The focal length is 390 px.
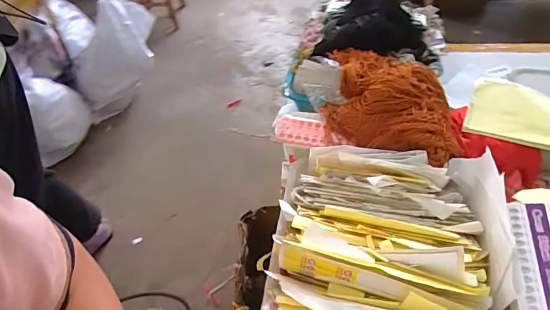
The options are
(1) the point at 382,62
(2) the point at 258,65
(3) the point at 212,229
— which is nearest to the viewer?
(1) the point at 382,62

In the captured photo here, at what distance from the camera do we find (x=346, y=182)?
650 millimetres

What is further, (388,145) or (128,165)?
(128,165)

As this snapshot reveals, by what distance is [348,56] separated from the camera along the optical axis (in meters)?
0.798

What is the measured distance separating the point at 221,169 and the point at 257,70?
654mm

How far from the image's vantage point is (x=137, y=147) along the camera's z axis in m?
1.907

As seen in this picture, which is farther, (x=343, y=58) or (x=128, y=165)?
(x=128, y=165)

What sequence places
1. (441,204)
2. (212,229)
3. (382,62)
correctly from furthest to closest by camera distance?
1. (212,229)
2. (382,62)
3. (441,204)

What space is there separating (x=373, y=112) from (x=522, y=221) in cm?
28.5

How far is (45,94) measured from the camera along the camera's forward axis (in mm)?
1768

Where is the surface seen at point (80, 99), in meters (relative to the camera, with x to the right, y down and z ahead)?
(-0.923, -0.264, 1.848)

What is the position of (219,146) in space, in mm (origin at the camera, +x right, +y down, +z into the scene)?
(-268, -43, 1902)

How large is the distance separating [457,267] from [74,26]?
2.247m

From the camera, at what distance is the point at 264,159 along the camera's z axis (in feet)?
6.021

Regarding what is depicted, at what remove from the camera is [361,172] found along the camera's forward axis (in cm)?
65.8

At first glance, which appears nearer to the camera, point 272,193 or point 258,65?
point 272,193

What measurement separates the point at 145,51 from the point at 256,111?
0.583m

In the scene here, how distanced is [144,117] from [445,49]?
1.427 m

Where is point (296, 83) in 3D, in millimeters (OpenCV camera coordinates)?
(47, -155, 847)

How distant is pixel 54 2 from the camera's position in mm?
2045

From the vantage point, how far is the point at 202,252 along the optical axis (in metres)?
1.655

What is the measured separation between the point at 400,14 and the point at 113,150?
1.499 metres

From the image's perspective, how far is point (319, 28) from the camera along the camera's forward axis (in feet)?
3.204
